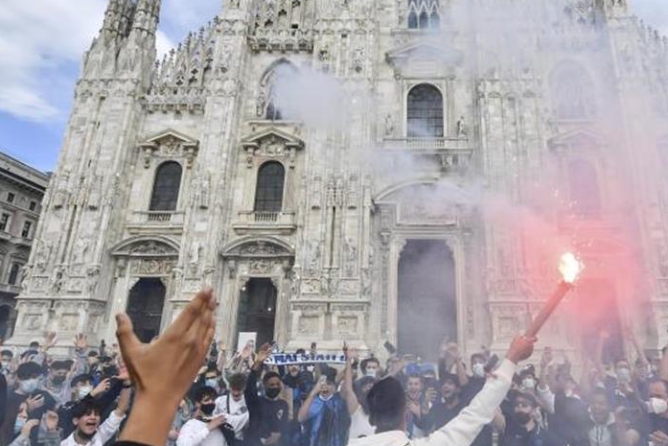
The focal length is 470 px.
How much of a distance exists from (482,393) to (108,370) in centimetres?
664

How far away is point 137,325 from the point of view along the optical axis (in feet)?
61.3

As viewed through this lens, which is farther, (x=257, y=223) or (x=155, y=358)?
(x=257, y=223)

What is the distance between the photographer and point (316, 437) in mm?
5935

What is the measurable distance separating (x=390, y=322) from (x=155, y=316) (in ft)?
28.6

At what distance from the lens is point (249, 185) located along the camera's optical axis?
1921 cm

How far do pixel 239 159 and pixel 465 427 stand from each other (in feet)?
59.0

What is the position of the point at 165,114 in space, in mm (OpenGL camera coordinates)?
(-6837, 4538, -20594)

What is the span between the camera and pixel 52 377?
28.0ft

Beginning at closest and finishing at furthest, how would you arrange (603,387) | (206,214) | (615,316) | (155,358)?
1. (155,358)
2. (603,387)
3. (615,316)
4. (206,214)

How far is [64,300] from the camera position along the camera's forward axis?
17.9 meters

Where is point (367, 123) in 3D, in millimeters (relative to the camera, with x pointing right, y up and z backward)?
(1333, 3811, -17730)

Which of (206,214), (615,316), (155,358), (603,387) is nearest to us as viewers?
(155,358)

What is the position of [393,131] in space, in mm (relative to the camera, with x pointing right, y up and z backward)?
(2405, 3626, -18330)

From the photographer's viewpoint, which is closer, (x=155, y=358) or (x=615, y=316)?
(x=155, y=358)

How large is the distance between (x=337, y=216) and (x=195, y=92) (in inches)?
338

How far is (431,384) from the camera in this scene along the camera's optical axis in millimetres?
6654

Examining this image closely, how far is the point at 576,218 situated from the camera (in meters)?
16.0

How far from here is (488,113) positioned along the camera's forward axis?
16.9 metres

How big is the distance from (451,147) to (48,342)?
1358 centimetres

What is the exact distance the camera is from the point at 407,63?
19277 mm

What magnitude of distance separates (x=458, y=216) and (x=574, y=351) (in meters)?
5.98
